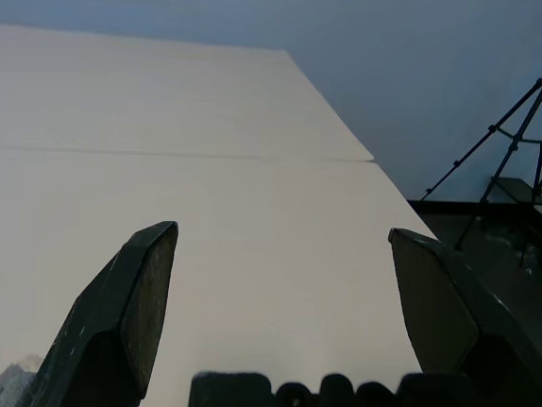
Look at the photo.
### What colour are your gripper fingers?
Black or very dark

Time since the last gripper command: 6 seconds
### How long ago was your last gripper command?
My last gripper command was 6 seconds ago.

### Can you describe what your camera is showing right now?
I see a mostly bare, pale surface between my two dark gripper fingers, with a plain blue-grey area behind it and a thin dark framework off to the right.

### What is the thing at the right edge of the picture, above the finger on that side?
It looks like a dark framework of thin rods, perhaps a stand or tripod.

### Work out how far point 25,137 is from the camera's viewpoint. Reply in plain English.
The depth is 16.9 inches.

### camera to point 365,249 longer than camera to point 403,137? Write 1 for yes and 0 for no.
0

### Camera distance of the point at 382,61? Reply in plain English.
The camera is 49.8 inches from the point at 382,61.

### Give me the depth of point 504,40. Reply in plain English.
Its depth is about 51.9 inches.

